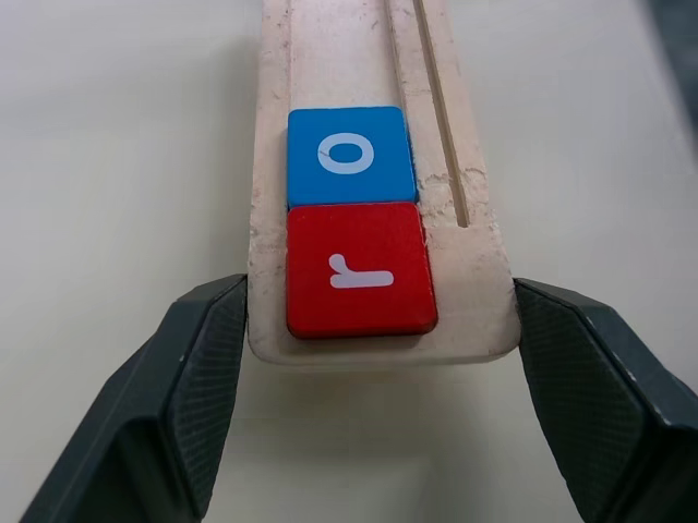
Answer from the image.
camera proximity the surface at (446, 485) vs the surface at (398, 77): surface at (446, 485)
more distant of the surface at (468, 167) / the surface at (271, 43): surface at (271, 43)
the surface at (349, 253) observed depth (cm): 9
